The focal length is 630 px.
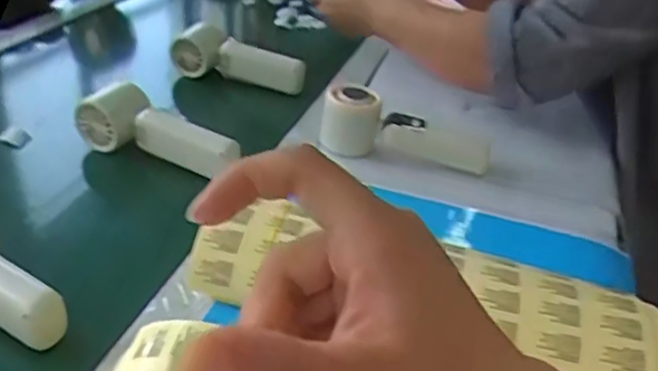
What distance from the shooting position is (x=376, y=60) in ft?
2.635

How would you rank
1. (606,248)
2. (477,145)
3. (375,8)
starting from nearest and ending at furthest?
(606,248), (477,145), (375,8)

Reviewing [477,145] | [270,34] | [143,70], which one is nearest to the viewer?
[477,145]

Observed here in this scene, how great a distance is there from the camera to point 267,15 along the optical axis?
3.507 feet

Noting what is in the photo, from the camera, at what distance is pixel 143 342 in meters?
0.384

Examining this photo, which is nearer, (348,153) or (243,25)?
(348,153)

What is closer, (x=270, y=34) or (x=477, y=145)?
(x=477, y=145)

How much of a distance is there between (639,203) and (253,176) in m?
0.615

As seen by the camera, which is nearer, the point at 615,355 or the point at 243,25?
the point at 615,355

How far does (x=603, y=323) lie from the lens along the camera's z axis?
401 mm

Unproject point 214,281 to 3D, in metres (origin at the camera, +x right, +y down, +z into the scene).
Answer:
(-0.078, 0.065, 0.433)

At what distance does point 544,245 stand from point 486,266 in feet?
0.524

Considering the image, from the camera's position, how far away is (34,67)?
153.4 cm

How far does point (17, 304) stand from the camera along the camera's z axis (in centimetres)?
40.0

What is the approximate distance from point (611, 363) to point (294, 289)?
25.5cm

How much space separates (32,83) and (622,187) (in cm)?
140.2

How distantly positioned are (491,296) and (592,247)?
0.196 meters

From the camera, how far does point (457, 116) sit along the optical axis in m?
0.799

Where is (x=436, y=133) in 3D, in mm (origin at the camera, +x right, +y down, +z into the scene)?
(101, -49, 592)

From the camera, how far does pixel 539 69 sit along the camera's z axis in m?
0.598

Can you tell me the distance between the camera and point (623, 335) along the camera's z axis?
0.394m

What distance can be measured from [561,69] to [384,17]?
1.126 feet

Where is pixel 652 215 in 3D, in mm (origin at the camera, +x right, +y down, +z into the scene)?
(375, 34, 732)
